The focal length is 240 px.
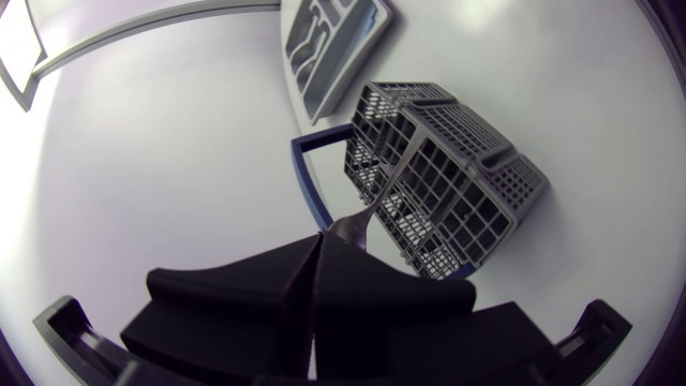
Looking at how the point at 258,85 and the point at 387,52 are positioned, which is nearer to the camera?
the point at 387,52

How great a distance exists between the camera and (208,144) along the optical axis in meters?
0.751

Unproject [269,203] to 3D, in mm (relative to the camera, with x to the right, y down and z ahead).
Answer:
(-205, 91, 763)

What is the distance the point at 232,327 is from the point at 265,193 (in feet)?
2.489

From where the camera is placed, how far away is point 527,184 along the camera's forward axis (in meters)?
0.176

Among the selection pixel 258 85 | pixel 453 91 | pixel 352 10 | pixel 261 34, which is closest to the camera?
pixel 453 91

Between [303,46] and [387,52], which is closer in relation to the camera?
[387,52]

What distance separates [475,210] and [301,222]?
65.8 cm

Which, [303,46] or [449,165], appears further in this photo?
[303,46]

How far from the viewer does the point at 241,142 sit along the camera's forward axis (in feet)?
2.606

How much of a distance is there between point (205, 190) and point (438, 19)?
0.756 meters

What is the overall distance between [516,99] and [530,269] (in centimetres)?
21.2

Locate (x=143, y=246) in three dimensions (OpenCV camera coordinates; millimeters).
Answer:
(-596, 223, 567)

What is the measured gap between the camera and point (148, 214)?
1.987 ft

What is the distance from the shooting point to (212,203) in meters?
0.699

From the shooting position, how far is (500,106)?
0.744 feet

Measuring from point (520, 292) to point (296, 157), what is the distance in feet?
1.138

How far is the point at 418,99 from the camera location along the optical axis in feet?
0.798

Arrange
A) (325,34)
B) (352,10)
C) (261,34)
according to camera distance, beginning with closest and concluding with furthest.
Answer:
1. (352,10)
2. (325,34)
3. (261,34)

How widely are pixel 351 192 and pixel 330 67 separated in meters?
0.313

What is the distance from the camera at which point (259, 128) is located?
834 mm

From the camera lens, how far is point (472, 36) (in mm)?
227

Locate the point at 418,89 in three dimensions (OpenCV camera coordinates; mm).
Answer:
(105, -105, 273)
